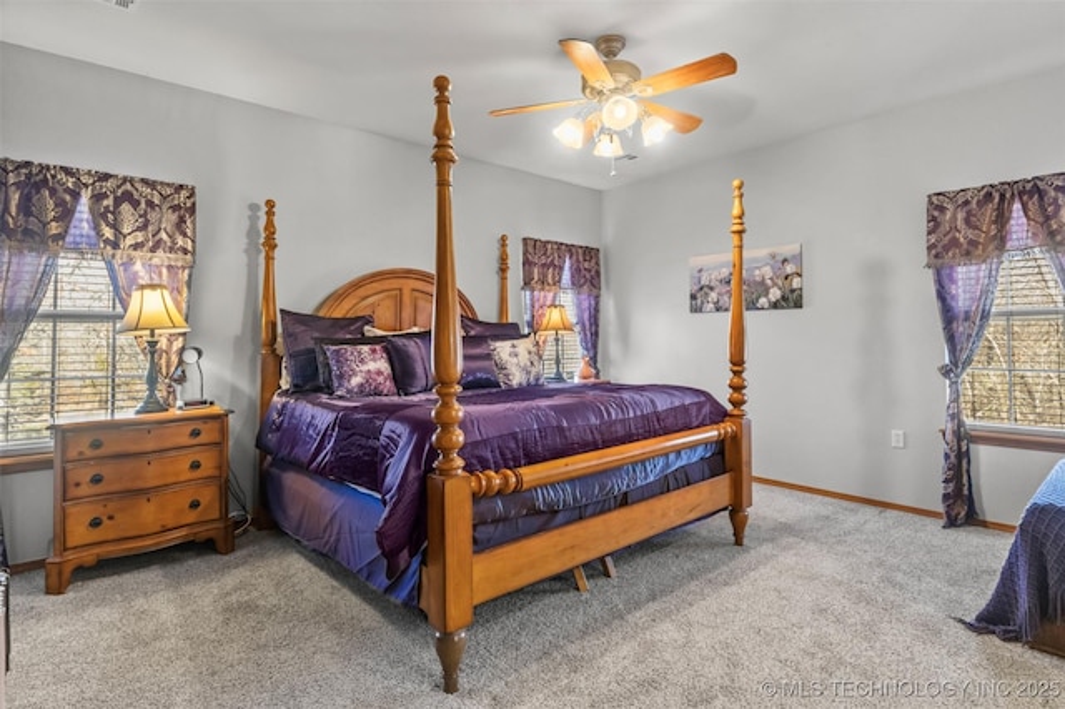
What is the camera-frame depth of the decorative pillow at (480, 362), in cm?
363.3
